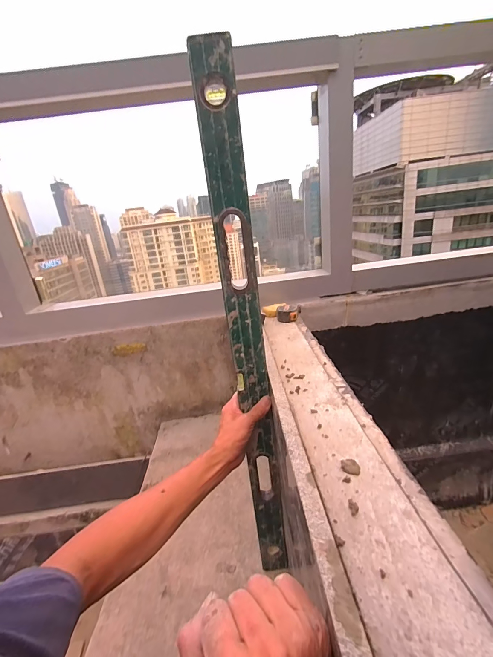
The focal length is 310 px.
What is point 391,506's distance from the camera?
36.9cm

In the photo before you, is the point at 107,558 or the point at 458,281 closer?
the point at 107,558

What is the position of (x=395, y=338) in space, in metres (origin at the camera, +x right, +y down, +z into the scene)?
(0.644, 0.041, 1.320)

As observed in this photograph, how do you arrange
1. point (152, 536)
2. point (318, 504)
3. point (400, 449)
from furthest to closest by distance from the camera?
point (400, 449)
point (152, 536)
point (318, 504)

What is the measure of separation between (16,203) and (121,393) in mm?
868

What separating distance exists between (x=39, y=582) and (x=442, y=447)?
68.95 inches

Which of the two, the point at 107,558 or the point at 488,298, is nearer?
the point at 107,558

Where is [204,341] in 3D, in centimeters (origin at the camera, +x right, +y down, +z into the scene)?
(-16.8, 5.4, 123.8)

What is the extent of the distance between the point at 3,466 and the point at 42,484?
396 millimetres

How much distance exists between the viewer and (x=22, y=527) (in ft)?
4.820

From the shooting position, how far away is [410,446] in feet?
5.029

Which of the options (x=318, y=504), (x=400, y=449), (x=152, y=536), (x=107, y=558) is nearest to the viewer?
(x=318, y=504)

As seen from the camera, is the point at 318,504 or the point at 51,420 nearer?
the point at 318,504

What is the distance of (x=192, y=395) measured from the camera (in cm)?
133.9

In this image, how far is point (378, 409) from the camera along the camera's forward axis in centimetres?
142.4

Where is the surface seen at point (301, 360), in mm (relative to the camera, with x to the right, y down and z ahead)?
(137, 80, 762)

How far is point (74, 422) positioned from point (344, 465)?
130.1 cm

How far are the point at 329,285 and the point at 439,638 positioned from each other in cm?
106.9

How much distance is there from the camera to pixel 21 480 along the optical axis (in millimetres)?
1728

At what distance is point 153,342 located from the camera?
1219 mm

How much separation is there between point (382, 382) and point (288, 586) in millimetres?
1294

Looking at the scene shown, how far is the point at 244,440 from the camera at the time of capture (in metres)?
0.525

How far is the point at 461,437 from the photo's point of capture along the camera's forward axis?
153.5cm
